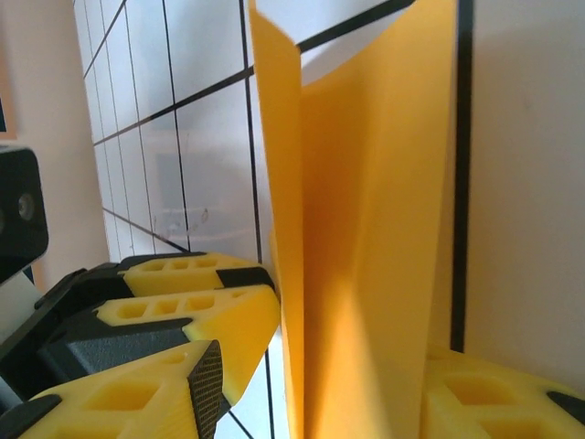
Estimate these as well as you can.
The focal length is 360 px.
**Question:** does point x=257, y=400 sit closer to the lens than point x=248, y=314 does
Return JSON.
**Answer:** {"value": false}

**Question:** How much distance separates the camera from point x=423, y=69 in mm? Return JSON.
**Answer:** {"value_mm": 85}

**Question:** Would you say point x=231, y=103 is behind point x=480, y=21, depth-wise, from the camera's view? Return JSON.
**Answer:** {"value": true}

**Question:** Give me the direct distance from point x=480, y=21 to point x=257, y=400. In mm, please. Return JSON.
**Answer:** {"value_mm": 197}

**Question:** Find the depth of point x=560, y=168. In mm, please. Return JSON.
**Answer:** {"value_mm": 69}

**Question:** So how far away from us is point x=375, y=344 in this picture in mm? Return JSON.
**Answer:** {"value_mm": 93}

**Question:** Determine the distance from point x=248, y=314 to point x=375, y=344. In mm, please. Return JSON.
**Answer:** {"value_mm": 52}

